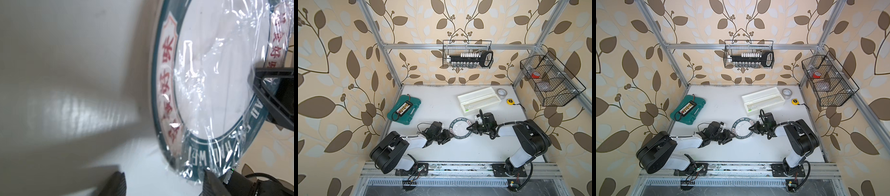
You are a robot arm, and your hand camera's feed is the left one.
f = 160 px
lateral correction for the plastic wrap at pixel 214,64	Right.
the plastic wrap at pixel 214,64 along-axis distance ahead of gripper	5.0 cm.
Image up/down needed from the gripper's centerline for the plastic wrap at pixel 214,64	Up.
